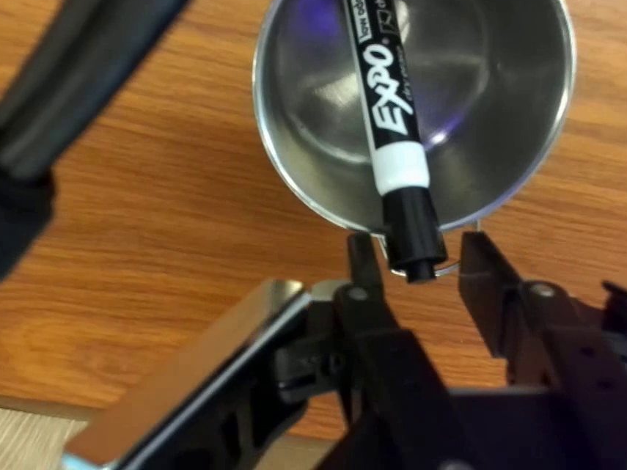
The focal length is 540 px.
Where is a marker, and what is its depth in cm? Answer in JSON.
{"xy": [398, 153], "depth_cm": 16.5}
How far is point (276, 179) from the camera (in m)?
0.241
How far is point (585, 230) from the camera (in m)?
0.262
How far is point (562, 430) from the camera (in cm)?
8.9
